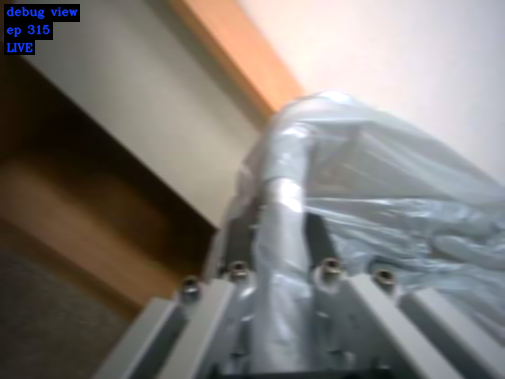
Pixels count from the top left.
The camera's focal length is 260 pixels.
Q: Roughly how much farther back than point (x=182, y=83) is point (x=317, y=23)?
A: Approx. 27.2 cm.
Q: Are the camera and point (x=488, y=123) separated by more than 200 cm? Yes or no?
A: No.
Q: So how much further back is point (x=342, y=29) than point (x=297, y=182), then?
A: Approx. 44.0 cm.
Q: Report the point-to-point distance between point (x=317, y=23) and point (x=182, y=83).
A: Approx. 40.2 cm.
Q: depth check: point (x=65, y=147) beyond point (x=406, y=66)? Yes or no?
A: No.
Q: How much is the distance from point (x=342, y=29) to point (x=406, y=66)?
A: Approx. 17.4 cm.
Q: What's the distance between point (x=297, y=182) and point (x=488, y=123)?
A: Approx. 80.6 cm.
